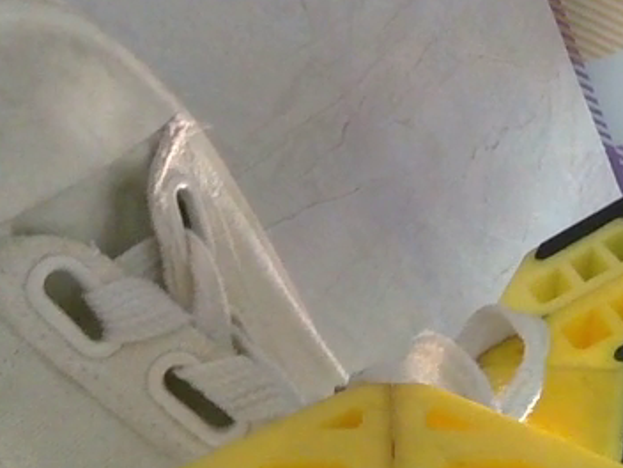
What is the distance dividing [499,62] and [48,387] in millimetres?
361

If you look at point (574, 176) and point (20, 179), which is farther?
point (574, 176)

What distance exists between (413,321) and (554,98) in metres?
0.262

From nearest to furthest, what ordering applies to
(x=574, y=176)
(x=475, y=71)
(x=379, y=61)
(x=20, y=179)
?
(x=20, y=179)
(x=379, y=61)
(x=475, y=71)
(x=574, y=176)

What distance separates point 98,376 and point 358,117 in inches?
7.42

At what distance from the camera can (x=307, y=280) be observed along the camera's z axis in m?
0.268

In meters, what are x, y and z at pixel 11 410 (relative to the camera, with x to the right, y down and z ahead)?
(-0.055, 0.032, 0.138)

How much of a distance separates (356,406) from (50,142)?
0.291 feet

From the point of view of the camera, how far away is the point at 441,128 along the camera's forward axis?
0.360 metres

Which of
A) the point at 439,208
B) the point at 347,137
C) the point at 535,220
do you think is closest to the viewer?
the point at 347,137

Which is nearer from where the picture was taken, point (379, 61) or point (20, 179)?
point (20, 179)

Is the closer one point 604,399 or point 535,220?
point 604,399

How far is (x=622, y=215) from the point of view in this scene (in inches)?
7.34

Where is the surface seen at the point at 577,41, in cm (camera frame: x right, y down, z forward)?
(23.8, -17.1, 58.7)

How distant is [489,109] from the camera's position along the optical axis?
1.334 feet

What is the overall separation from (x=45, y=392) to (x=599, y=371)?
0.116m

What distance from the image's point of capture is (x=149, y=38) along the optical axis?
0.227m

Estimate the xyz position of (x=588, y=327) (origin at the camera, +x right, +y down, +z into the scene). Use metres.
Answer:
(0.069, 0.023, 0.169)

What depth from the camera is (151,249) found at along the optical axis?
16.3cm

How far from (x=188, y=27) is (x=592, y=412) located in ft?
0.574

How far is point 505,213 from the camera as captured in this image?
40.2cm

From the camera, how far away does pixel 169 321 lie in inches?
5.98

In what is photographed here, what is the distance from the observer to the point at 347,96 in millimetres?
302
